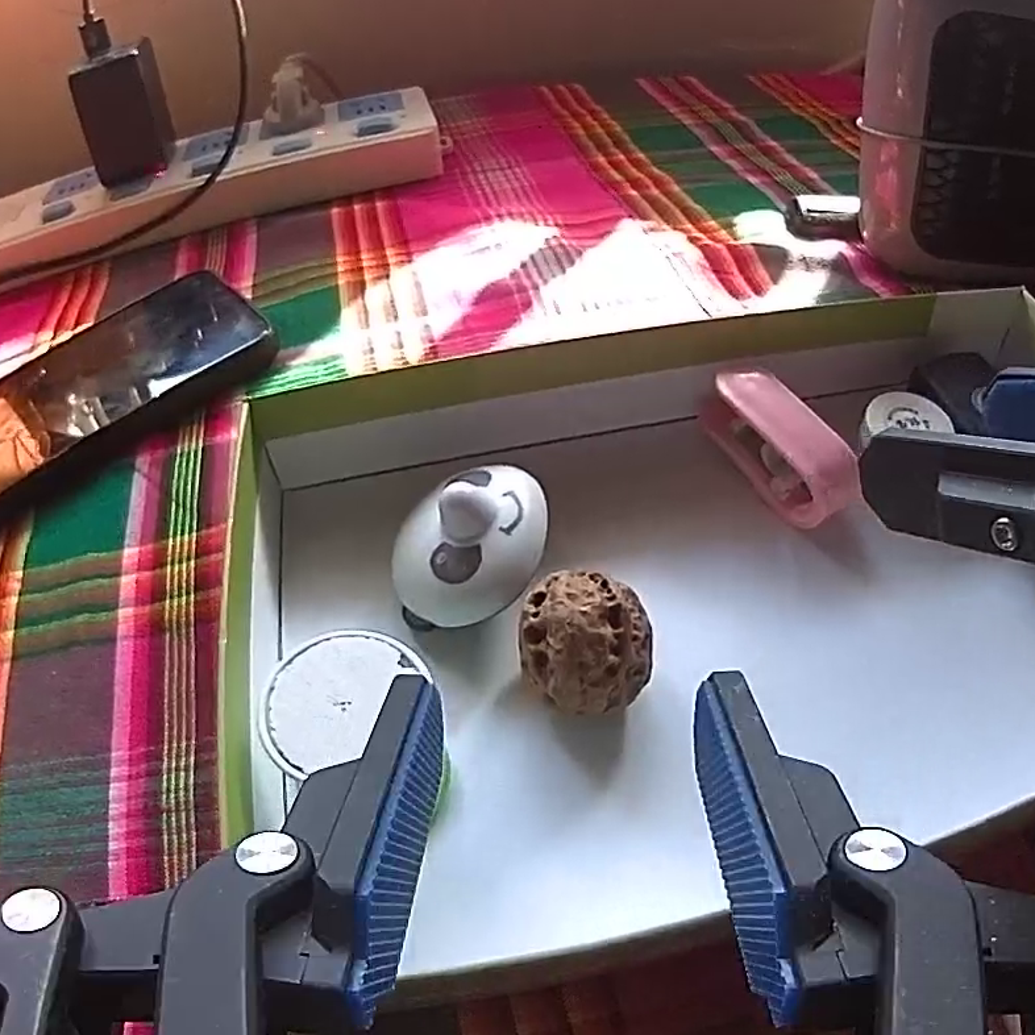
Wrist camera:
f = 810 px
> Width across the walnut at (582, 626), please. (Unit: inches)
1.1 in
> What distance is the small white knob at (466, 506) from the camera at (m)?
0.182 m
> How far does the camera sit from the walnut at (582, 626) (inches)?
6.3 in
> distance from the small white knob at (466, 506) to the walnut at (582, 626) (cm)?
4.1 cm
